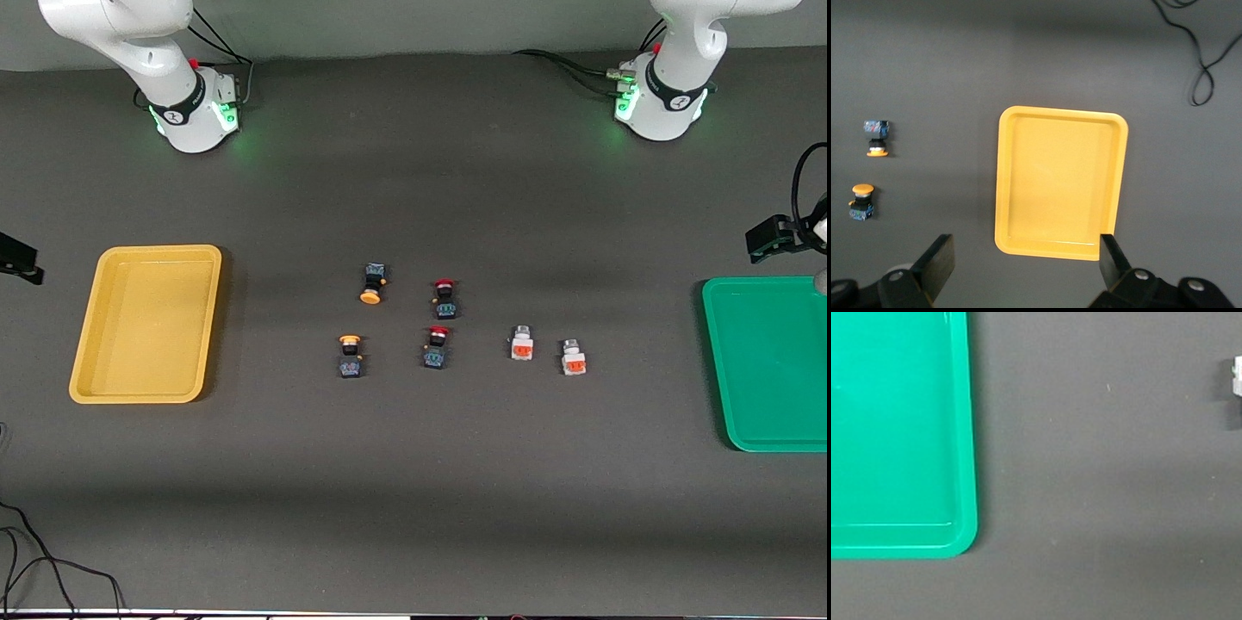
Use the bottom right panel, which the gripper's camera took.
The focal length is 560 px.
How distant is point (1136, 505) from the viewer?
542 mm

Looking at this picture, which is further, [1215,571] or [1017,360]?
[1215,571]

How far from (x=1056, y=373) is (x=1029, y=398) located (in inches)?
1.37

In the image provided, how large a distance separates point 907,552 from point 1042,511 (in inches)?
5.36

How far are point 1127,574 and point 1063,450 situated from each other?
14.4cm

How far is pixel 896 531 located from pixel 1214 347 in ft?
1.142

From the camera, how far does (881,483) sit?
1.790ft

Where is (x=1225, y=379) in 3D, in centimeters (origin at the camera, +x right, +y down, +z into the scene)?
(17.2, -7.8, 50.7)

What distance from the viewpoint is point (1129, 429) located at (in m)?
0.523

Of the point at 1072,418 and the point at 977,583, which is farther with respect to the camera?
the point at 977,583

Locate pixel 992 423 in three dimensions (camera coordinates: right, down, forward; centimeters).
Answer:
(-4.2, -4.1, 52.7)

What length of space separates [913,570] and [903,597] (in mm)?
34

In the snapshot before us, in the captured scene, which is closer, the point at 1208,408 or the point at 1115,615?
the point at 1208,408

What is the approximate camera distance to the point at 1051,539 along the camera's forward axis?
1.819 feet

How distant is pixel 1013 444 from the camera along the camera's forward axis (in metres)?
0.531

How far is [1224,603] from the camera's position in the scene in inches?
22.22

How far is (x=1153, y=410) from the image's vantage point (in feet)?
1.697

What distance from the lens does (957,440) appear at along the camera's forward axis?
1.650 feet

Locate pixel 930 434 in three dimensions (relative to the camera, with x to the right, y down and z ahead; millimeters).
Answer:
(-102, -30, 531)

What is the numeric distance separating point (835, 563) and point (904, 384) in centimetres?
20.3

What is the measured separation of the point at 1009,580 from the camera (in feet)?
1.863
